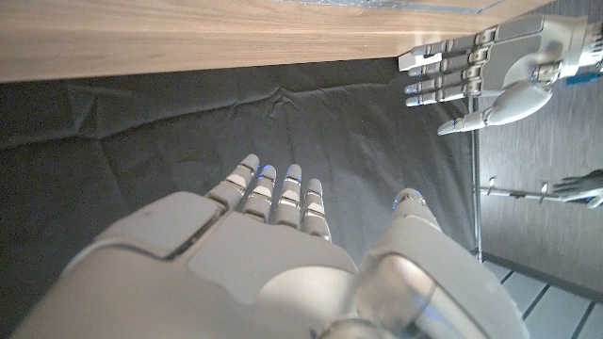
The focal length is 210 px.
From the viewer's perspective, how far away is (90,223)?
42.6cm

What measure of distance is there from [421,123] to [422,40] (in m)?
0.272

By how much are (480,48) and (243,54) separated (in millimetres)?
422

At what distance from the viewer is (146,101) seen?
44.0 cm

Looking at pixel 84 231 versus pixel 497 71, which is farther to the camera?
pixel 84 231

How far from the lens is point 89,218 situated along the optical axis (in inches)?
16.70

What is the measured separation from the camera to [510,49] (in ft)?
0.961

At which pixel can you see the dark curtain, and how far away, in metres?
[188, 141], 0.480 metres

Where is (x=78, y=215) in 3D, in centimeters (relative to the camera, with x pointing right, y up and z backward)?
(-45.0, -7.0, -41.6)

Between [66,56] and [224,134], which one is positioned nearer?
[66,56]

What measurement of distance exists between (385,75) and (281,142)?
427 mm

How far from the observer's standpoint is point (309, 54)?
529 mm

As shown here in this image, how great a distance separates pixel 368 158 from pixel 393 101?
20.9cm

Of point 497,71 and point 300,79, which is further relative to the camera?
point 300,79

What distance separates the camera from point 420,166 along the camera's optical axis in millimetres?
806

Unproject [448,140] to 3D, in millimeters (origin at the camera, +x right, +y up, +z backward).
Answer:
(592, 138, -862)

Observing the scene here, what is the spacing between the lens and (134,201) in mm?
451

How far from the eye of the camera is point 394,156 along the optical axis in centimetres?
74.7
